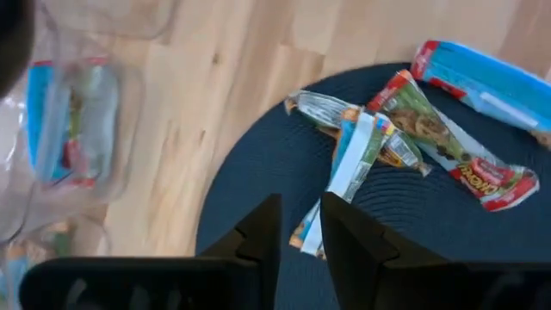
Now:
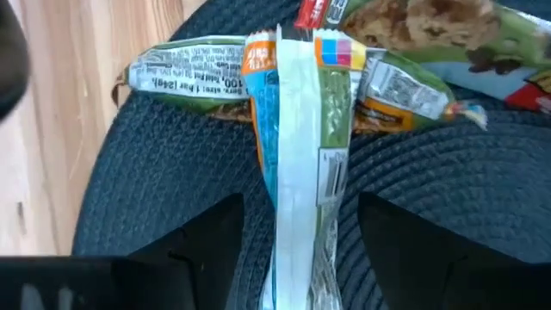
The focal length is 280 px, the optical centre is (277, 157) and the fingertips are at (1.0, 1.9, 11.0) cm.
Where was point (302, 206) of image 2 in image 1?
[347, 177]
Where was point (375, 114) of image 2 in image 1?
[388, 155]
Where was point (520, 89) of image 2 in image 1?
[454, 169]
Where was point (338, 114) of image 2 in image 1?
[373, 149]
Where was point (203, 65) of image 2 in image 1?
[326, 108]
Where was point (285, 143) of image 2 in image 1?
[350, 151]
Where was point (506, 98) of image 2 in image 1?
[449, 171]
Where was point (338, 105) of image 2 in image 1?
[374, 146]
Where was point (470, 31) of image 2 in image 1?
[439, 137]
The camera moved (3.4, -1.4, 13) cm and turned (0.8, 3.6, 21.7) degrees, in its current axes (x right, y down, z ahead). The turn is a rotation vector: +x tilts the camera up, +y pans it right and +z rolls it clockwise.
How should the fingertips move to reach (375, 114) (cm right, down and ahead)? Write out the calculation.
Match in image 1: (388, 155)
Lens distortion: small
Corrected for the turn = (388, 155) rotated by (-0.8, -3.6, -21.7) degrees = (361, 122)
Parallax in x = 361 - 375 = -14 px
Pixels from centre = 361 - 277 = 84 px
Depth = (focal length * move right - pixels from centre * move ahead) / parallax = (280 * 3.4 - 84 * 13) / (-14) = (952 - 1092) / (-14) = -140 / (-14) = 10.0 cm
Right of the camera = (x - centre x) * depth / focal length = (375 - 277) * 10.0 / 280 = 3.5 cm
Down from the camera = (y - centre y) * depth / focal length = (114 - 157) * 10.0 / 280 = -1.5 cm
From the fingertips = (right, down, depth) - fingertips = (3.5, -1.5, 10.0) - (1.0, 1.9, 11.0) = (2.5, -3.4, -1.0) cm
If I closed now, would that point be between the fingertips? no
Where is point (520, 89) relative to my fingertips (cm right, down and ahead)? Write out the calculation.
Match in image 1: (454, 169)
Lens distortion: small
Corrected for the turn = (454, 169) rotated by (-0.8, -3.6, -21.7) degrees = (424, 112)
Parallax in x = 424 - 520 = -96 px
Pixels from centre = 424 - 277 = 147 px
Depth = (focal length * move right - pixels from centre * move ahead) / parallax = (280 * 3.4 - 147 * 13) / (-96) = (952 - 1911) / (-96) = -959 / (-96) = 10.0 cm
Right of the camera ≈ 8.8 cm
Down from the camera ≈ -2.5 cm
From the fingertips = (right, down, depth) - fingertips = (8.8, -2.5, 10.0) - (1.0, 1.9, 11.0) = (7.8, -4.4, -1.0) cm
If I closed now, would that point be between the fingertips? no
